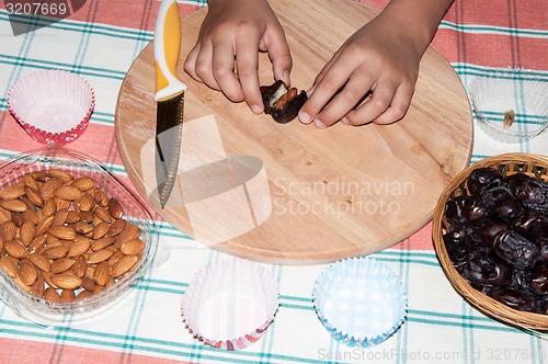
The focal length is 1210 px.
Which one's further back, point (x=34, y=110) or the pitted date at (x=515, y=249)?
point (x=34, y=110)

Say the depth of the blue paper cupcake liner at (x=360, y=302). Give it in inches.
34.3 inches

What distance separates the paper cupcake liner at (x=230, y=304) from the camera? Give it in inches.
34.3 inches

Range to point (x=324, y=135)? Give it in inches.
36.7 inches

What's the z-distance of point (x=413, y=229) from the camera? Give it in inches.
35.3 inches

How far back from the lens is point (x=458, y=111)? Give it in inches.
37.3 inches

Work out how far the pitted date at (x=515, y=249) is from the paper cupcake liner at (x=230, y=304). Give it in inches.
8.1 inches

